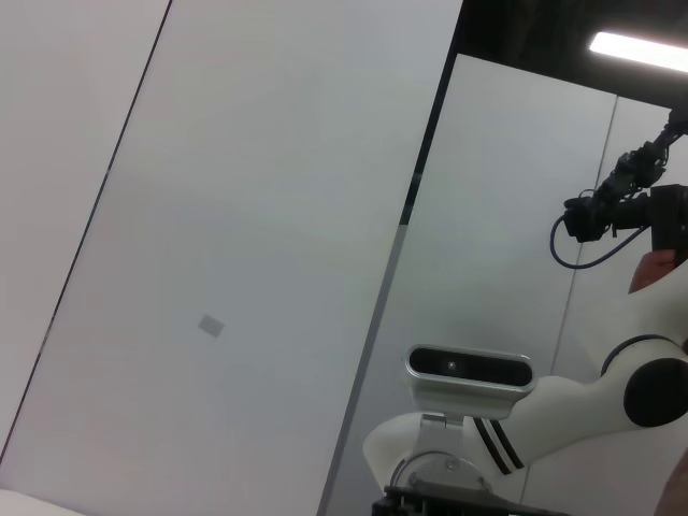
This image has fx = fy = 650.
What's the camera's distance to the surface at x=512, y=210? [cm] 130.6 cm
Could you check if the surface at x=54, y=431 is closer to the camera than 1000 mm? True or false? true
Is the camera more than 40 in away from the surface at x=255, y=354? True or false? false
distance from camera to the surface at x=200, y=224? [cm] 80.4 cm
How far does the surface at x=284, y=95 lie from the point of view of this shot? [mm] 827 mm
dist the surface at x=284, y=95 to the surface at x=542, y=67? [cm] 289.3 cm
